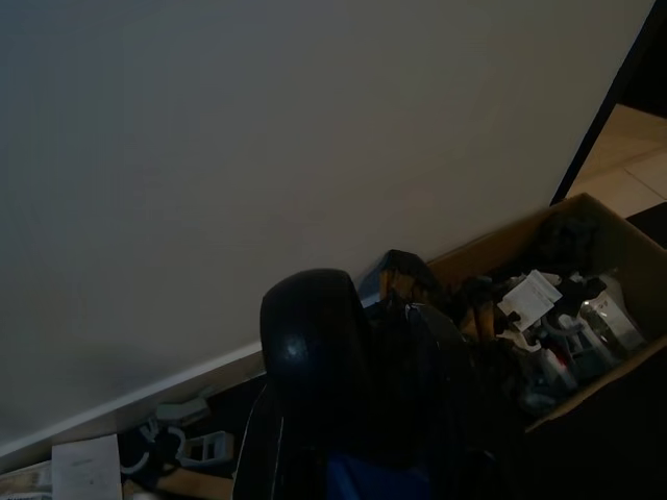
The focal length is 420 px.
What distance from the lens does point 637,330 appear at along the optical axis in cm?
68.6

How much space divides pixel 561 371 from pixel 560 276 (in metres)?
0.19

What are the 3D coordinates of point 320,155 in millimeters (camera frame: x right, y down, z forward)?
(-15, -98, 462)

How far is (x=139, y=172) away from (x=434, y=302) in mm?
440

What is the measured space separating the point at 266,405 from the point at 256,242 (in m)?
0.46

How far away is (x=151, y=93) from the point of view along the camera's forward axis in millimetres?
343

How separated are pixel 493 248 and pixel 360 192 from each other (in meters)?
0.36

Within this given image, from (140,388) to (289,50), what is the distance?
555 mm

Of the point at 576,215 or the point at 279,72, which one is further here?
the point at 576,215

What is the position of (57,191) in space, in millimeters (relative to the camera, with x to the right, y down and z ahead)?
(-246, -48, 371)

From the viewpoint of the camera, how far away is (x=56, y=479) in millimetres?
614

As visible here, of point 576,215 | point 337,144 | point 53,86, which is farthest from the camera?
point 576,215

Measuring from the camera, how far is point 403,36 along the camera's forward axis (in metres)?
0.40

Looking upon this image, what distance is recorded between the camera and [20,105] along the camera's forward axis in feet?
1.02

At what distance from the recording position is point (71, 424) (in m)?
0.63

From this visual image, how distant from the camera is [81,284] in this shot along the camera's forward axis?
18.03 inches

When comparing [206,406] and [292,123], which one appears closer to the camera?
[292,123]

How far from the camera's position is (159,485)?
2.108 feet

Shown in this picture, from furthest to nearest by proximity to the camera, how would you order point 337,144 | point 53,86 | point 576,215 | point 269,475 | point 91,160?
point 576,215 > point 337,144 > point 91,160 > point 53,86 > point 269,475

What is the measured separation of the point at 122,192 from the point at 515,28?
0.44 meters

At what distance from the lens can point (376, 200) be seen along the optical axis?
1.824 feet

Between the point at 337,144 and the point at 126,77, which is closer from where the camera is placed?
the point at 126,77

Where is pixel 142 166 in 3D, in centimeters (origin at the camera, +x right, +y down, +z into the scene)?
(-17.7, -7.3, 38.6)
